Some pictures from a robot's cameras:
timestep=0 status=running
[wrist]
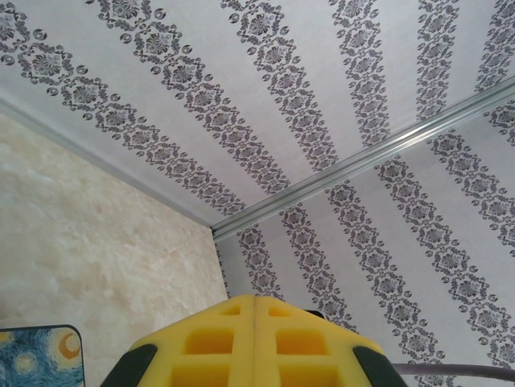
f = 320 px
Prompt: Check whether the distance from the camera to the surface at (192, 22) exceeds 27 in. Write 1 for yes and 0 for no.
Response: 0

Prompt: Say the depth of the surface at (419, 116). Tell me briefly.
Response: I'd estimate 29.2 in.

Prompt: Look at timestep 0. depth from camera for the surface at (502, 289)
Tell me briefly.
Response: Estimated at 23.6 in.

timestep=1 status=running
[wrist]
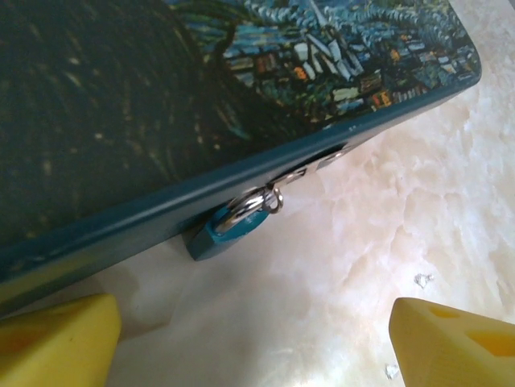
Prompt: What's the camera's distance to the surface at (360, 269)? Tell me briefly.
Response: I'd estimate 6.0 in.

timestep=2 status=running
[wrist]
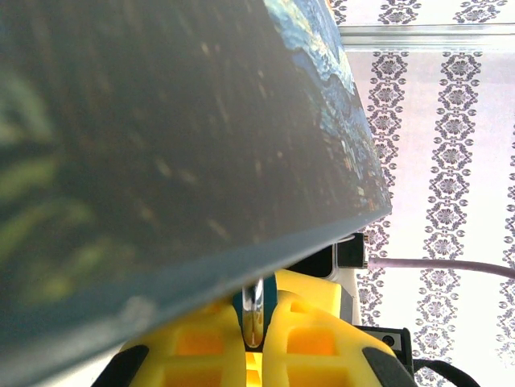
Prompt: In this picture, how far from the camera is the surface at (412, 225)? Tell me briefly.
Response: Around 24.6 in.

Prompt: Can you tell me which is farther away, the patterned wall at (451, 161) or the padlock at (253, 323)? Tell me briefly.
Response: The patterned wall is farther.

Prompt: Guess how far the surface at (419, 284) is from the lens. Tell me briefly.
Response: I'd estimate 24.1 in.

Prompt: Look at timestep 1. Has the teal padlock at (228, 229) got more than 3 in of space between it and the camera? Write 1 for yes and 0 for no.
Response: 1

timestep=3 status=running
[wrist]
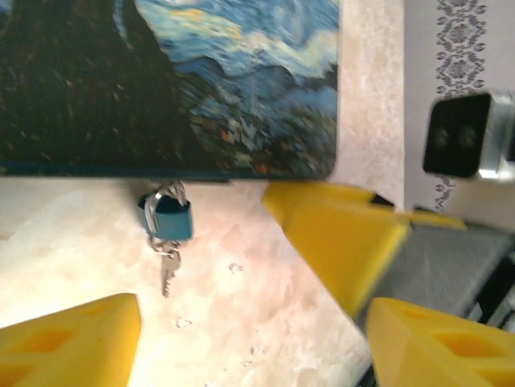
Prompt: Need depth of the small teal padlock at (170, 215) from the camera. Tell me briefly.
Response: I'd estimate 6.1 in.

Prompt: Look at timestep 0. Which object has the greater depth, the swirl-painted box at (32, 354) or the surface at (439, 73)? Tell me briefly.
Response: The surface at (439, 73) is further.

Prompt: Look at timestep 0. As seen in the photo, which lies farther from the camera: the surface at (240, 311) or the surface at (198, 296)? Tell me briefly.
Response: That's the surface at (198, 296).

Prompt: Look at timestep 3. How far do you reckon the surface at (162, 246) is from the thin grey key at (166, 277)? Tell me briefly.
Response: It's about 0.7 in.

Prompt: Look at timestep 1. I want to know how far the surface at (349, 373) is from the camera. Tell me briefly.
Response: 5.1 in from the camera.

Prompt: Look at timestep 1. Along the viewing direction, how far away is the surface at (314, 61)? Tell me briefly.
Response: Somewhere near 2.6 in.

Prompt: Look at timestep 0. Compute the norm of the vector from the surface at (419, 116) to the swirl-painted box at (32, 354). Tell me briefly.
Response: Close to 32.1 in.

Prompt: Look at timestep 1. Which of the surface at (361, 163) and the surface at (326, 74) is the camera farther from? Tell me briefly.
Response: Probably the surface at (361, 163).

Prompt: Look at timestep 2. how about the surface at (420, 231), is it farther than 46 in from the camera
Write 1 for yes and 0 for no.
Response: 0

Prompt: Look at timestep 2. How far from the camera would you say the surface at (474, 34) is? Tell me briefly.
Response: Close to 23.9 in.

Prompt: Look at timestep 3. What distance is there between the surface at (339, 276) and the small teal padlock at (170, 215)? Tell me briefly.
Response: I get 3.5 in.

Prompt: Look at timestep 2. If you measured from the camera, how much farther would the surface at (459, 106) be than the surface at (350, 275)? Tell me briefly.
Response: Around 16.6 in deeper.

